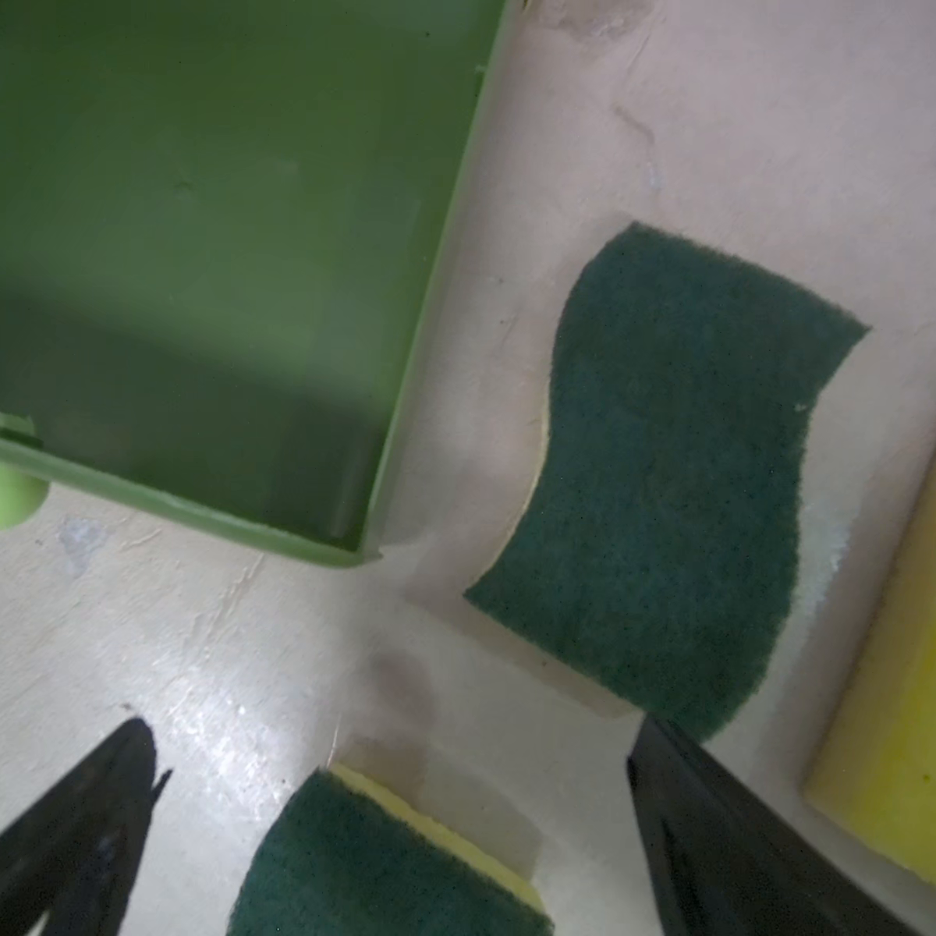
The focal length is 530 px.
Input: How wide do my fingers need to spread to hold the green sponge at 642,573?
[A] 4.4 cm
[B] 6.2 cm
Output: B
Input: From the camera, how far is the green sponge at 642,573?
[A] 25.9 cm
[B] 13.0 cm
Output: B
Input: Length of the green sponge at 642,573?
[A] 11.0 cm
[B] 16.0 cm
Output: A
